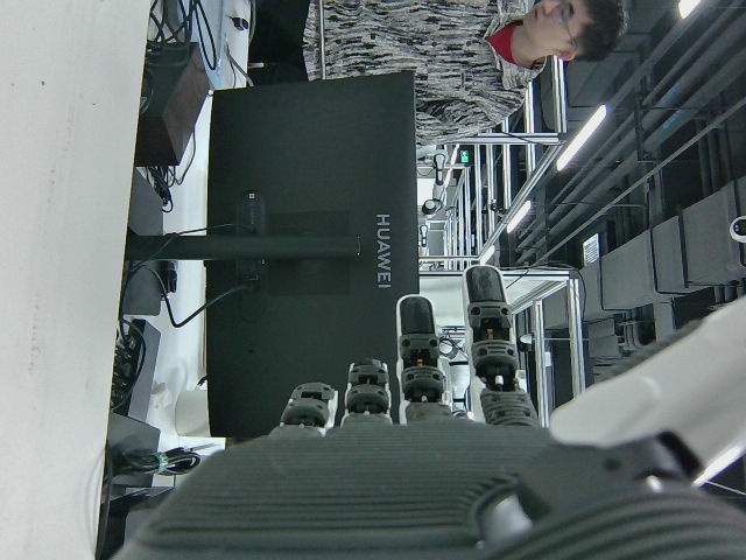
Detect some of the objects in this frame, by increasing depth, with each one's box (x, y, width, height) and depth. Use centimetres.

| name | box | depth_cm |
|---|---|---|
| black cable | [94, 440, 20, 120] | 55.4 |
| black cable | [117, 447, 83, 28] | 72.2 |
| black electronic device | [134, 43, 76, 123] | 76.4 |
| black Huawei monitor | [206, 72, 212, 366] | 79.1 |
| black cable | [146, 166, 29, 48] | 84.9 |

